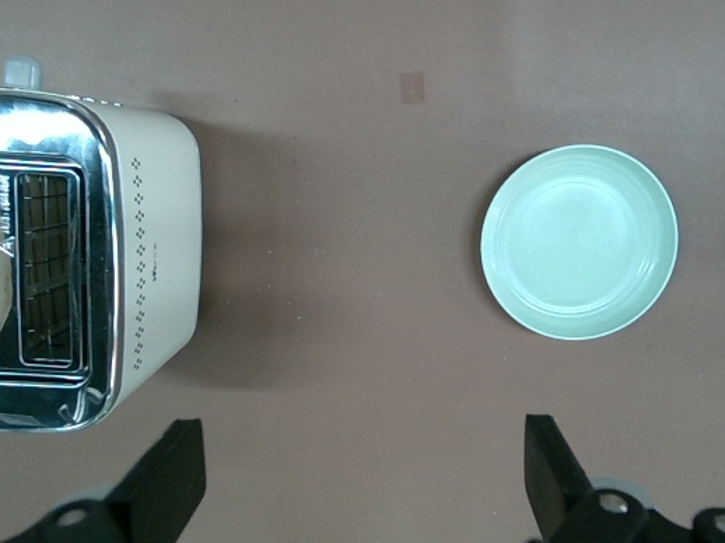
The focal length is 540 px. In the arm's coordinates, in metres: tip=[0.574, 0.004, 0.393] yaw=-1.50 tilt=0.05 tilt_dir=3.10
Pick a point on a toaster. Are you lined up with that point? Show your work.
Toaster: pixel (76, 191)
Spot straight below the gripper: (394, 229)
Error right in the picture ≈ -0.214 m
Error up in the picture ≈ 0.058 m
Picture right, in the arm's axes = (cos(yaw), sin(yaw)) = (cos(-1.50), sin(-1.50)) = (0.071, -0.997)
Picture up, in the arm's axes = (-sin(yaw), cos(yaw)) = (0.997, 0.071)
Move = error right · picture right + error up · picture up = -0.214 · (0.071, -0.997) + 0.058 · (0.997, 0.071) = (0.043, 0.217) m
Goal = tip + move = (0.574, 0.004) + (0.043, 0.217) = (0.617, 0.221) m
Distance to move = √(0.043² + 0.217²) = 0.221 m
Lined up (within 0.02 m)? 0.221 ≥ 0.02, so no
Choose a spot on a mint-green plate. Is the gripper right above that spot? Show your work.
Mint-green plate: pixel (580, 231)
Spot straight below the gripper: (394, 229)
Error right in the picture ≈ 0.190 m
Error up in the picture ≈ -0.004 m
Picture right, in the arm's axes = (cos(yaw), sin(yaw)) = (cos(-1.50), sin(-1.50)) = (0.071, -0.997)
Picture up, in the arm's axes = (-sin(yaw), cos(yaw)) = (0.997, 0.071)
Move = error right · picture right + error up · picture up = 0.190 · (0.071, -0.997) + (-0.004) · (0.997, 0.071) = (0.010, -0.190) m
Goal = tip + move = (0.574, 0.004) + (0.010, -0.190) = (0.584, -0.186) m
Distance to move = √(0.010² + (-0.190)²) = 0.190 m
Lined up (within 0.02 m)? 0.190 ≥ 0.02, so no
